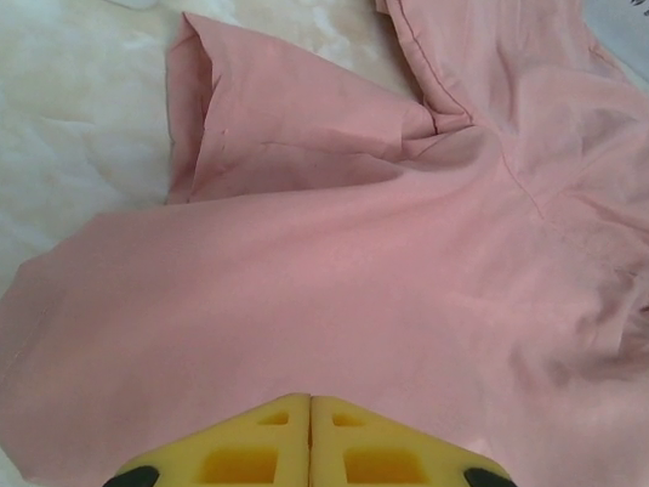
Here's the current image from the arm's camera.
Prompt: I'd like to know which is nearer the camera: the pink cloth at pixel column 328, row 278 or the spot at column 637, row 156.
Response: the pink cloth at pixel column 328, row 278

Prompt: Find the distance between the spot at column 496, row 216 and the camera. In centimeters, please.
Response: 33.3cm

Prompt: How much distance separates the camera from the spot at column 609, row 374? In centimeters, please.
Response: 32.6cm

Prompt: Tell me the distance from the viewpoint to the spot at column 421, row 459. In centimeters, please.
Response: 6.8cm

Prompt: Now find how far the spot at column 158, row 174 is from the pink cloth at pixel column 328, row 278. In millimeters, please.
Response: 101mm

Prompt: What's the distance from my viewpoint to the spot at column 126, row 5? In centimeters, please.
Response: 25.2cm

